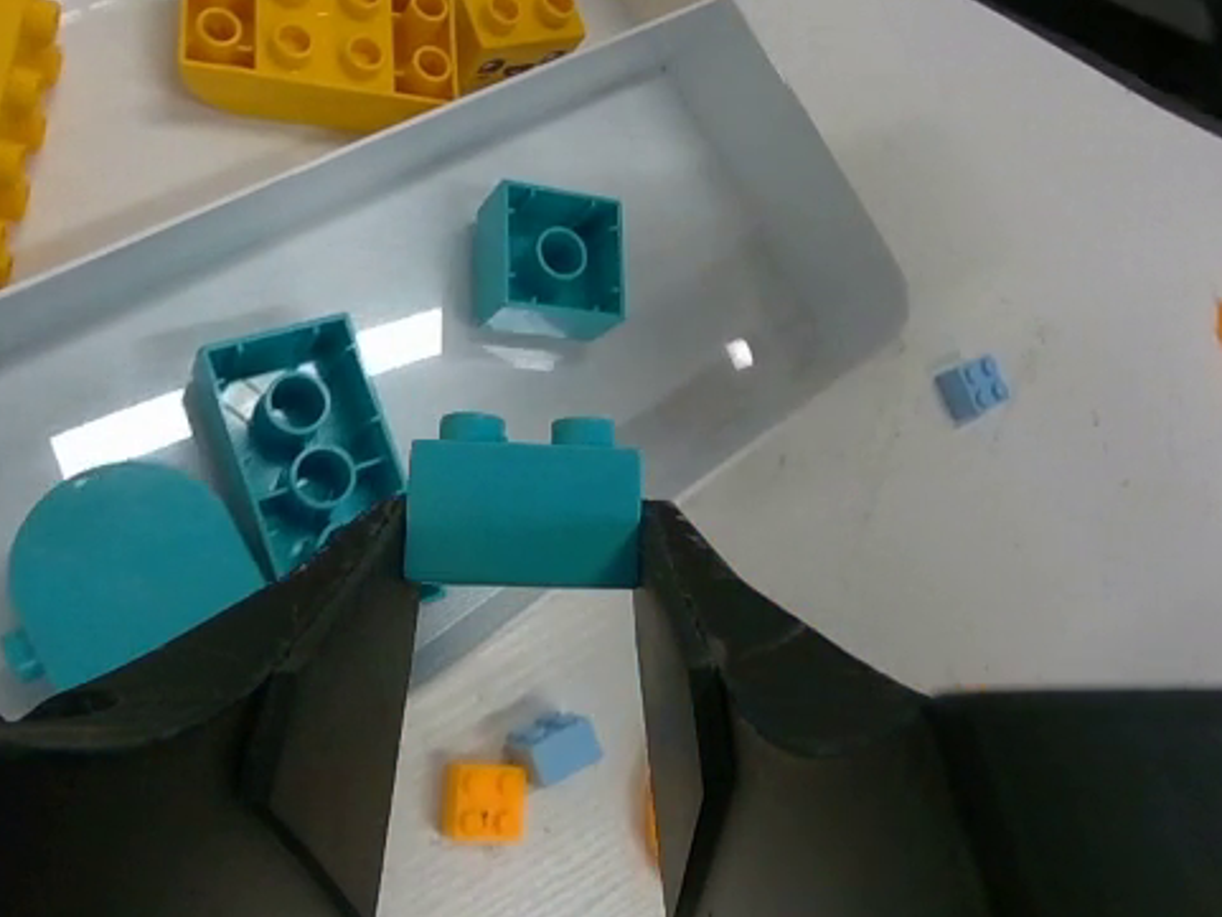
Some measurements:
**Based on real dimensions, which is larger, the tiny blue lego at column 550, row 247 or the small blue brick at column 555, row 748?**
The tiny blue lego.

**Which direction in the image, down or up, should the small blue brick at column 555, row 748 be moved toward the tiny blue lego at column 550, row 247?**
Up.

